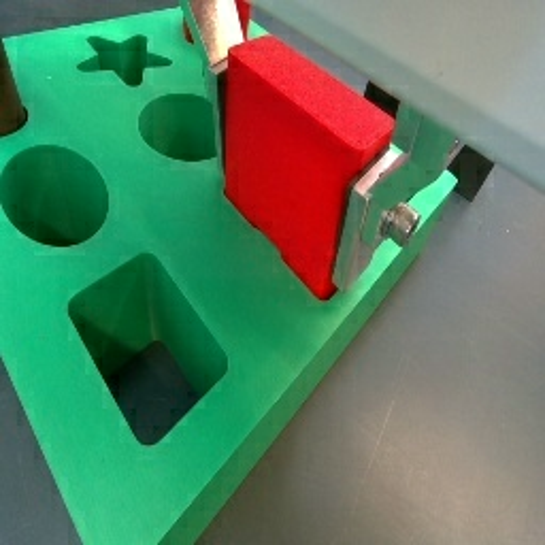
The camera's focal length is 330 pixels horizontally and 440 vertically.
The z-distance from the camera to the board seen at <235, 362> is 117 mm.
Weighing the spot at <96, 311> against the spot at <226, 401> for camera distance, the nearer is the spot at <226, 401>.
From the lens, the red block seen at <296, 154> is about 118 mm away.
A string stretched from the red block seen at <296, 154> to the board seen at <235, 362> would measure 59 mm.
